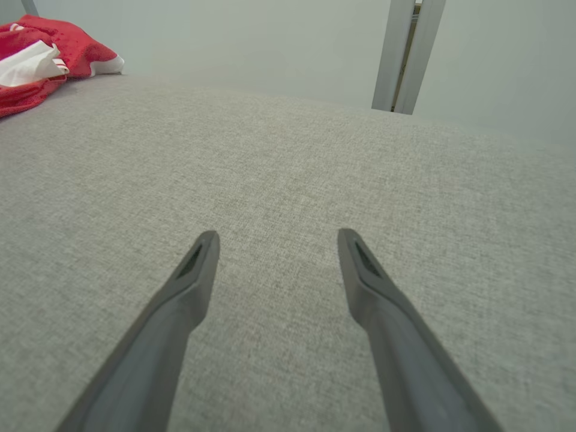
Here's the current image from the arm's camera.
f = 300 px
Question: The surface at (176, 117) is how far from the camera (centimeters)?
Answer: Depth: 24.3cm.

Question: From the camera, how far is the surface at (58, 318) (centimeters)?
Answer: Roughly 10.7cm.

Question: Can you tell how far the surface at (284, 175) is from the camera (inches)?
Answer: That's 6.9in.

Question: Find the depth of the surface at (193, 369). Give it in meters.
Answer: 0.096m from the camera.

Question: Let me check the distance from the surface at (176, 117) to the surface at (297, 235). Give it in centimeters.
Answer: I get 17.0cm.

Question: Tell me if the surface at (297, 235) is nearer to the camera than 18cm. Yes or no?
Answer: Yes.

